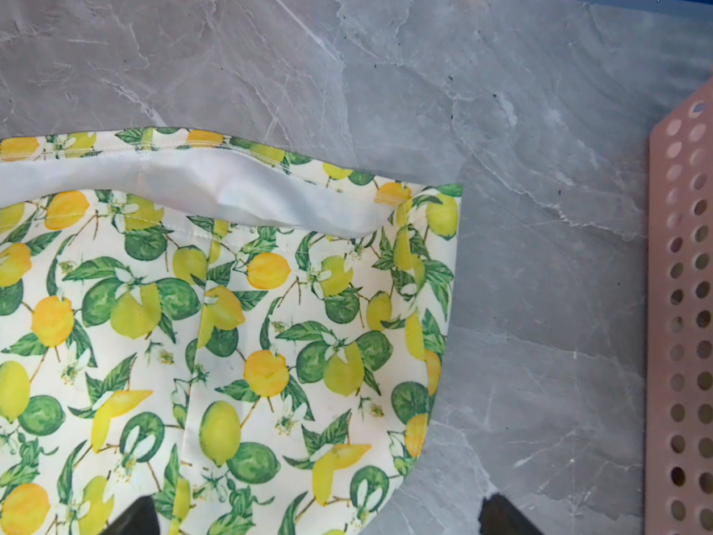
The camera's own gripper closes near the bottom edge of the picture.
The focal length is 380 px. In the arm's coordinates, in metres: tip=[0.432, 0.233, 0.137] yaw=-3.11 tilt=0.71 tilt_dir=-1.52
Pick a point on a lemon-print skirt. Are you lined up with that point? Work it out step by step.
Lemon-print skirt: pixel (88, 320)
Spot straight below the gripper: (317, 464)
Error right in the picture ~ -0.106 m
Error up in the picture ~ 0.059 m
Picture right, in the arm's axes = (cos(yaw), sin(yaw)) = (cos(-3.11), sin(-3.11)) = (-1.000, -0.032)
Picture up, in the arm's axes = (-sin(yaw), cos(yaw)) = (0.032, -1.000)
Move = error right * picture right + error up * picture up = -0.106 * (-1.000, -0.032) + 0.059 * (0.032, -1.000) = (0.108, -0.056) m
Target = tip + move = (0.432, 0.233) + (0.108, -0.056) = (0.540, 0.177) m
Length of the move = sqrt(0.108**2 + (-0.056)**2) = 0.122 m
Lined up (within 0.02 m)? 0.122 >= 0.02, so no
